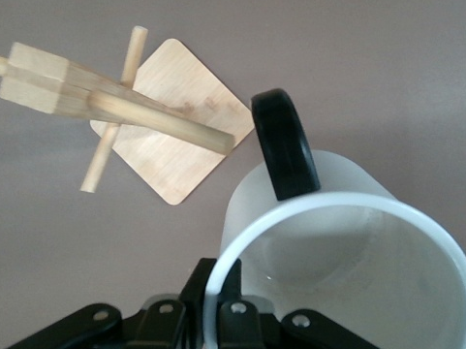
Suppose a depth sensor's output is colored so far things are bright and near things are dark. Which of the cup at (x=352, y=293) or the black handle at (x=286, y=141) shows up brighter? -> the cup
First claim: the black handle at (x=286, y=141) is nearer the camera than the cup at (x=352, y=293). Second claim: the cup at (x=352, y=293) is nearer the camera than the black handle at (x=286, y=141). Which is false, the second claim or the first claim? -> the second claim
